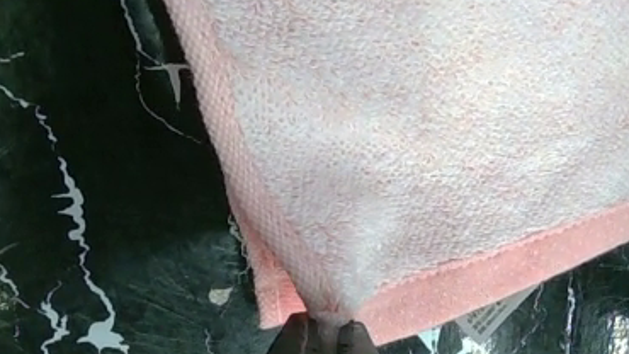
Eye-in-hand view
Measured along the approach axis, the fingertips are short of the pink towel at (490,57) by 6 cm.
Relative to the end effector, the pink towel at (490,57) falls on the right.
